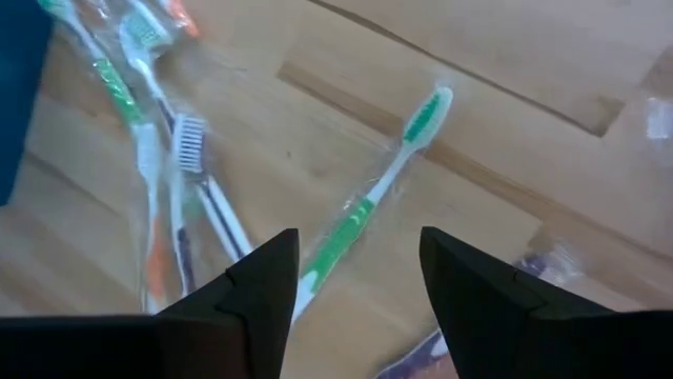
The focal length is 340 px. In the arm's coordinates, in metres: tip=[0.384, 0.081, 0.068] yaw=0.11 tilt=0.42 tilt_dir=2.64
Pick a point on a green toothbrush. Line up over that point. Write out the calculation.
Green toothbrush: at (373, 205)
Where the gripper would land: (403, 206)
Error right in the picture ≈ -0.015 m
Error up in the picture ≈ 0.000 m
Picture right, in the arm's axes = (cos(yaw), sin(yaw)) = (cos(0.11), sin(0.11)) = (0.994, 0.110)
Picture up, in the arm's axes = (-sin(yaw), cos(yaw)) = (-0.110, 0.994)
Move = error right · picture right + error up · picture up = -0.015 · (0.994, 0.110) + 0.000 · (-0.110, 0.994) = (-0.015, -0.002) m
Target = tip + move = (0.384, 0.081) + (-0.015, -0.002) = (0.369, 0.079) m
Distance to move = √((-0.015)² + (-0.002)²) = 0.015 m
Lined up before moving (within 0.02 m)? 0.015 < 0.02, so yes
